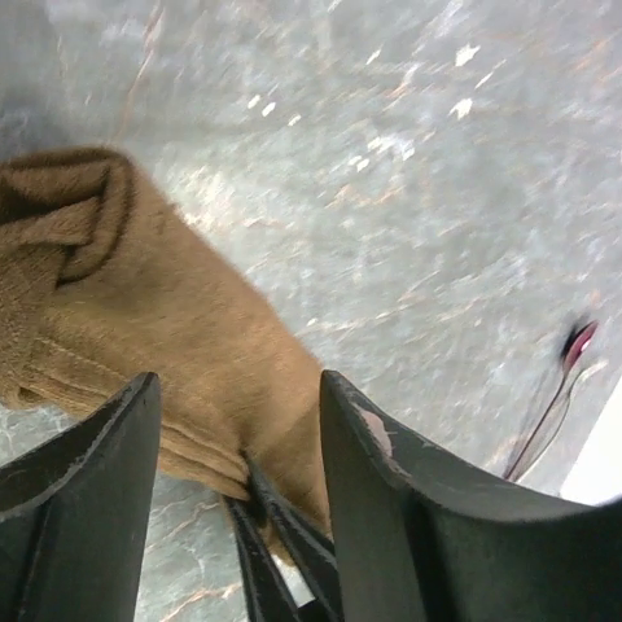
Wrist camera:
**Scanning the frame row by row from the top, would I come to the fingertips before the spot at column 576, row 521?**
Yes.

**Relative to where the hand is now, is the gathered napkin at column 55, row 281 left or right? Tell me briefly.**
Confirmed: left.

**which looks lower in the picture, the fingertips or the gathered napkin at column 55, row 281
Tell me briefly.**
The fingertips are lower in the picture.

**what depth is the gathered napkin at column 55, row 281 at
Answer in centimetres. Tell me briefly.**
I'd say 15.0 cm.

